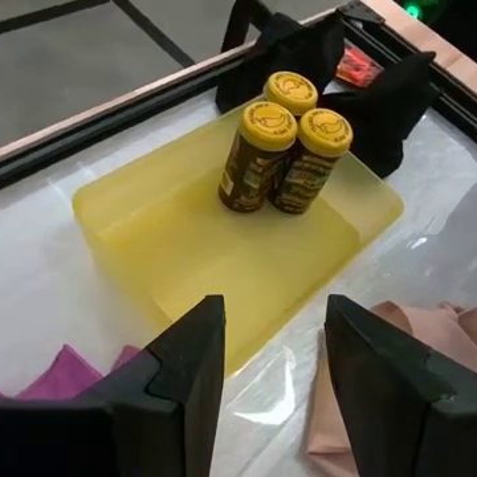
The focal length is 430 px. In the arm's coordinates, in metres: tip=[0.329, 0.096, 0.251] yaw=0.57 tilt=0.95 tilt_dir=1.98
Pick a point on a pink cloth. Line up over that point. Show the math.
Pink cloth: at (72, 374)
Where the gripper would land: (179, 453)
Offset right in the picture ~ -0.081 m
Offset up in the picture ~ 0.039 m
Picture right, in the arm's axes = (cos(yaw), sin(yaw)) = (cos(0.57), sin(0.57)) = (0.842, 0.540)
Picture up, in the arm's axes = (-sin(yaw), cos(yaw)) = (-0.540, 0.842)
Move = offset right * picture right + offset up * picture up = -0.081 * (0.842, 0.540) + 0.039 * (-0.540, 0.842) = (-0.089, -0.011) m
Goal = tip + move = (0.329, 0.096) + (-0.089, -0.011) = (0.240, 0.085) m
Distance to move = sqrt((-0.089)**2 + (-0.011)**2) = 0.090 m
Lined up already (within 0.02 m)? 0.090 >= 0.02, so no
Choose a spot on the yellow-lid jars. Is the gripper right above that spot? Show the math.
Yellow-lid jars: at (286, 143)
Where the gripper would land: (179, 453)
Offset right in the picture ~ 0.061 m
Offset up in the picture ~ 0.222 m
Picture right, in the arm's axes = (cos(yaw), sin(yaw)) = (cos(0.57), sin(0.57)) = (0.842, 0.540)
Picture up, in the arm's axes = (-sin(yaw), cos(yaw)) = (-0.540, 0.842)
Move = offset right * picture right + offset up * picture up = 0.061 * (0.842, 0.540) + 0.222 * (-0.540, 0.842) = (-0.069, 0.220) m
Goal = tip + move = (0.329, 0.096) + (-0.069, 0.220) = (0.260, 0.316) m
Distance to move = sqrt((-0.069)**2 + 0.220**2) = 0.231 m
Lined up (within 0.02 m)? 0.231 >= 0.02, so no
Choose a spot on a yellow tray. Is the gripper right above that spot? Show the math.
Yellow tray: at (167, 227)
Where the gripper would land: (179, 453)
Offset right in the picture ~ -0.029 m
Offset up in the picture ~ 0.196 m
Picture right, in the arm's axes = (cos(yaw), sin(yaw)) = (cos(0.57), sin(0.57)) = (0.842, 0.540)
Picture up, in the arm's axes = (-sin(yaw), cos(yaw)) = (-0.540, 0.842)
Move = offset right * picture right + offset up * picture up = -0.029 * (0.842, 0.540) + 0.196 * (-0.540, 0.842) = (-0.130, 0.149) m
Goal = tip + move = (0.329, 0.096) + (-0.130, 0.149) = (0.199, 0.245) m
Distance to move = sqrt((-0.130)**2 + 0.149**2) = 0.198 m
Lined up (within 0.02 m)? 0.198 >= 0.02, so no
